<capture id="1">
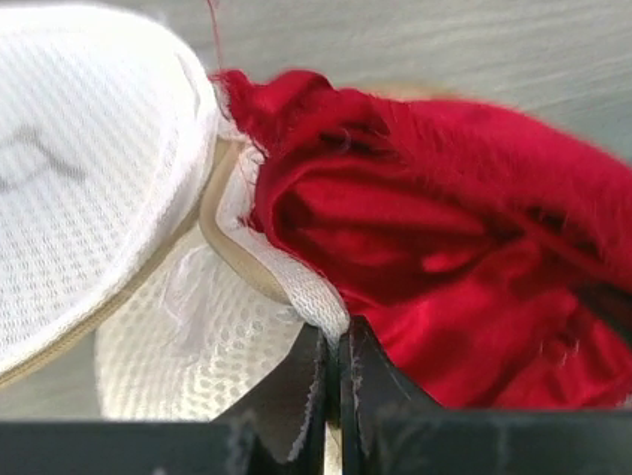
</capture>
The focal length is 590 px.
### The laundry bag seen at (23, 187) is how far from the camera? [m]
0.213m, roughly.

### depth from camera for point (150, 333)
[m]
The camera is 0.202m from point (150, 333).

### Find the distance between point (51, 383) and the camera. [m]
Point (51, 383) sits about 0.252m away.

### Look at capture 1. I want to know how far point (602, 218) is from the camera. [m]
It's roughly 0.128m from the lens.

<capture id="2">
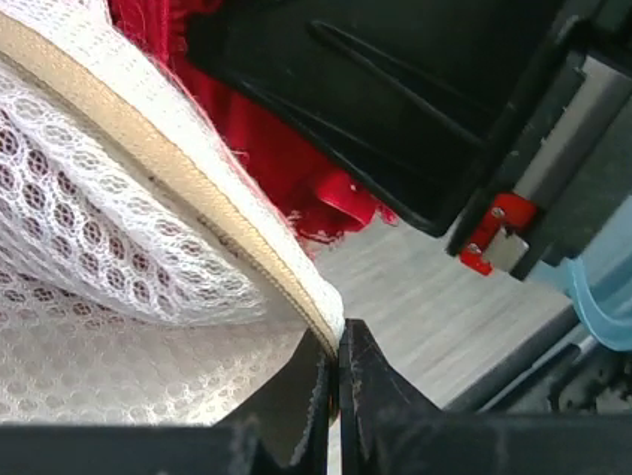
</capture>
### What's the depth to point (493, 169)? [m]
It's 0.113m away.

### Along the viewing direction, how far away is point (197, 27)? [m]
Somewhere near 0.143m.

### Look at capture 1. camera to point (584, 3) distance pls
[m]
Roughly 0.347m from the viewpoint.

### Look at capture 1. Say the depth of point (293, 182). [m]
Estimated at 0.157m.

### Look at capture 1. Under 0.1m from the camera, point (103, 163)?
No.

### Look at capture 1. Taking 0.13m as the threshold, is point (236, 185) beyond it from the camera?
Yes.

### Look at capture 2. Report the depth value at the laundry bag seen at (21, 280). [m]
Around 0.141m.

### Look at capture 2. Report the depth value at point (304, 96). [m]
It's 0.139m away.

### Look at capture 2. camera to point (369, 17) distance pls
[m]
I'd say 0.123m.

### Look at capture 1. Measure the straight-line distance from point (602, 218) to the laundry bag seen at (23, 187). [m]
They're about 0.189m apart.

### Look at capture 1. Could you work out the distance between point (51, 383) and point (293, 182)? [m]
0.161m

